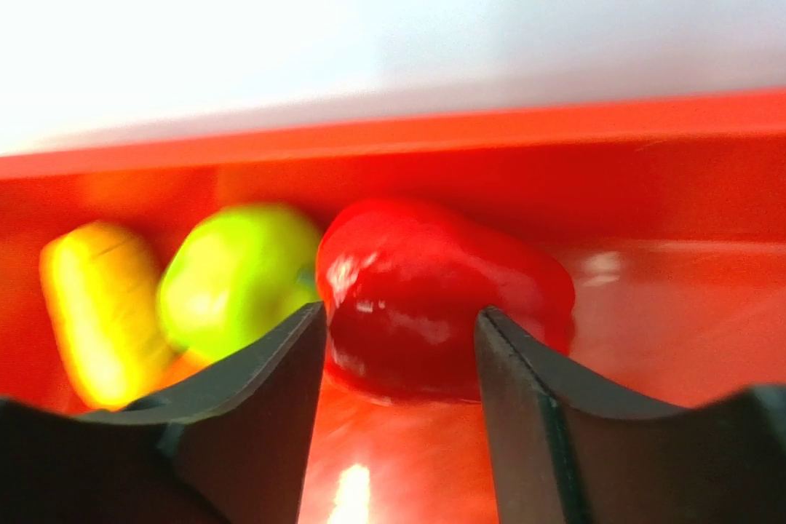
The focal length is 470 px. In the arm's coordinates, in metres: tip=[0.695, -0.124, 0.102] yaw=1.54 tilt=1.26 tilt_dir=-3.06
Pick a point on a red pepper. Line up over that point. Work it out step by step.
Red pepper: pixel (437, 289)
Going straight down, the gripper lands at: (397, 314)
Gap right in the image: about 0.015 m
Gap up in the image: about 0.005 m
Image right, in the arm's axes = (cos(yaw), sin(yaw)) = (cos(1.54), sin(1.54)) = (0.031, 1.000)
Image up, in the arm's axes = (-sin(yaw), cos(yaw)) = (-1.000, 0.031)
Move = gap right * image right + gap up * image up = 0.015 * (0.031, 1.000) + 0.005 * (-1.000, 0.031) = (-0.005, 0.015) m
Goal = tip + move = (0.695, -0.124) + (-0.005, 0.015) = (0.690, -0.109) m
Length of the move = sqrt((-0.005)^2 + 0.015^2) = 0.016 m
Lined up to begin with (within 0.02 m)? 0.016 < 0.02, so yes
